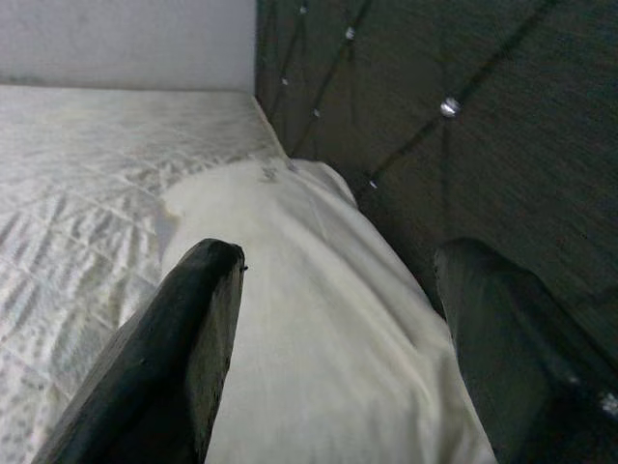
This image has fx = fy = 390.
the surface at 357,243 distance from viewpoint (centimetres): 46
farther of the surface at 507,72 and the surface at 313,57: surface at 313,57
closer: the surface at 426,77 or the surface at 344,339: surface at 344,339
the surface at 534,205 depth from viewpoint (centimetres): 31
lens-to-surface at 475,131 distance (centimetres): 37
